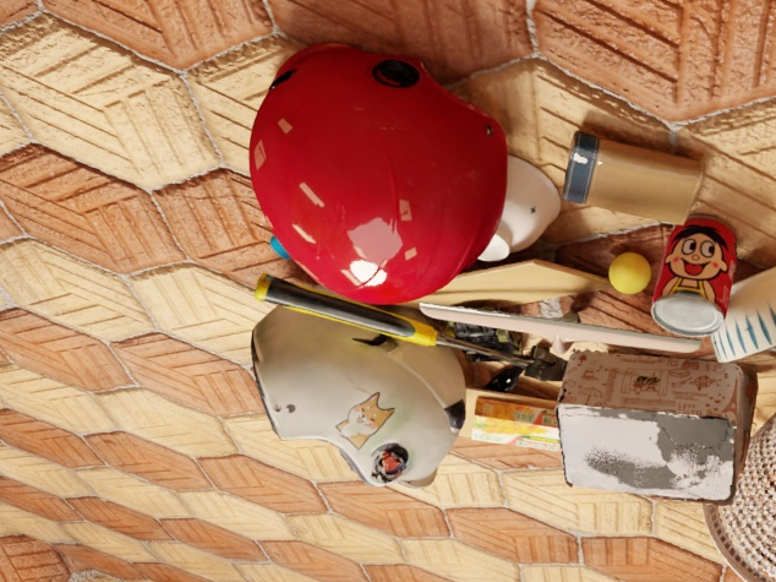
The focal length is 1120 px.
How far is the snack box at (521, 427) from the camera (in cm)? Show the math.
Endpoints: (473, 416), (558, 427)
Real size ~ 10.5 cm
Size in the image = sqrt((558 - 473)**2 + (427 - 416)**2) = 86 px
Distance from the camera = focal length * real size / size in the image = 1120 * 10.5 / 86 = 136.7 cm
